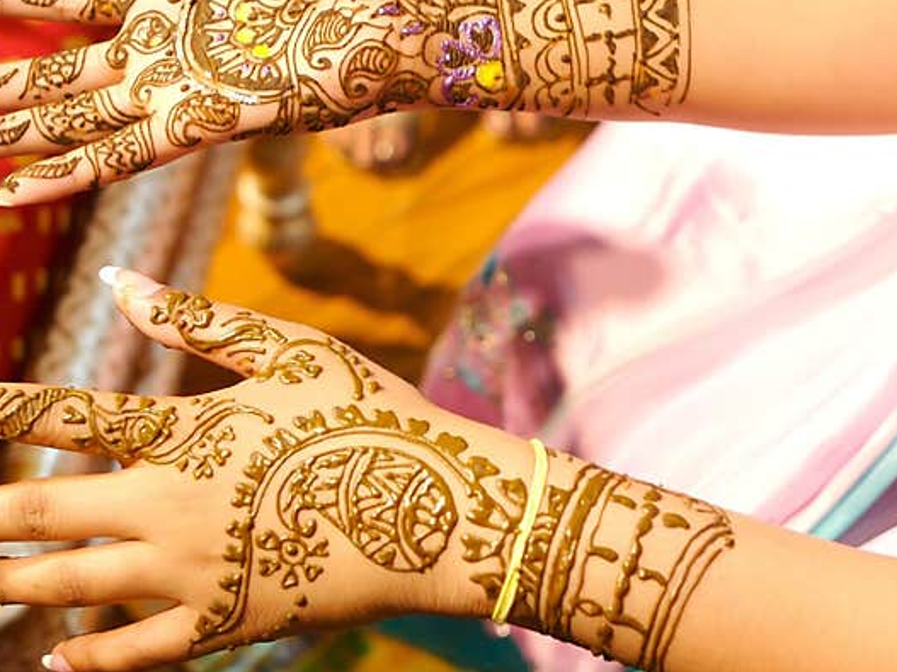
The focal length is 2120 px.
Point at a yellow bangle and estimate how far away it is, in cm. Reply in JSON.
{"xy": [523, 533], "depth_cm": 66.6}
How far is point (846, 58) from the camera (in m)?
0.760
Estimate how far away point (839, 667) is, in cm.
64.4
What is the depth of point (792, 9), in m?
0.764
